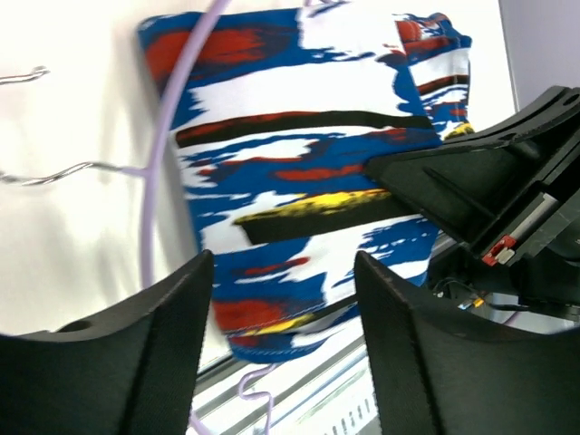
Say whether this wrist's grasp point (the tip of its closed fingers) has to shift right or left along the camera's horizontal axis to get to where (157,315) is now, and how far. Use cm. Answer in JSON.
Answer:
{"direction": "left", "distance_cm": 2.9}

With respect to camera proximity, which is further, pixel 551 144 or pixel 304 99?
pixel 304 99

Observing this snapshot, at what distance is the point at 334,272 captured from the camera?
228 mm

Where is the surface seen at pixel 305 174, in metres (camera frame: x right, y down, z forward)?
(0.009, -0.029, 0.226)

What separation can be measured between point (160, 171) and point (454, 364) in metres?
0.225

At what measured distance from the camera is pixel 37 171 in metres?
0.206

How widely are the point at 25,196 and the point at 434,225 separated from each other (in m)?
0.246

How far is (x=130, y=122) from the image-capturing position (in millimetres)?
235

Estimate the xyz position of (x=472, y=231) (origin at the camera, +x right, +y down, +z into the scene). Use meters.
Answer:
(0.111, 0.007, 0.216)

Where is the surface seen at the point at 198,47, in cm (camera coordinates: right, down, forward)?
(-5.7, -10.5, 21.5)

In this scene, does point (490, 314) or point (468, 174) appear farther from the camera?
point (490, 314)

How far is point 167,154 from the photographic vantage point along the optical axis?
0.811 feet

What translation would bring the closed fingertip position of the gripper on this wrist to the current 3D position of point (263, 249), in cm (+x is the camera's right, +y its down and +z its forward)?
(-1.4, 0.1, 7.3)

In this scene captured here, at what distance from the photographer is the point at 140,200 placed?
23.7 centimetres

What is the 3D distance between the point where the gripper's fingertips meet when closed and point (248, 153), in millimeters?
92

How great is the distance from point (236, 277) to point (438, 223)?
13.0cm

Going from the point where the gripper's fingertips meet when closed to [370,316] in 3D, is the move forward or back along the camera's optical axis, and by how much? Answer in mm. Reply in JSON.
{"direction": "back", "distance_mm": 23}

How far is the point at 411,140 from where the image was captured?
22.6 cm

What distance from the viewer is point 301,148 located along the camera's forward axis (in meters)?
0.225

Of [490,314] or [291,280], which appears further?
[490,314]

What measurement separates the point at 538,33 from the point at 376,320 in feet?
2.316

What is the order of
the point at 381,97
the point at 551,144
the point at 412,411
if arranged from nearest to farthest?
1. the point at 412,411
2. the point at 551,144
3. the point at 381,97

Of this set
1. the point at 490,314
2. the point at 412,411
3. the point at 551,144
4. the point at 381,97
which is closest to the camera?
the point at 412,411

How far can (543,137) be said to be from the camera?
0.187m

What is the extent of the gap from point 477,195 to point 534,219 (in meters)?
0.032

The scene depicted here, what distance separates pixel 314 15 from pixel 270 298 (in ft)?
0.604

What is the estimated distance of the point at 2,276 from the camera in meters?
0.196
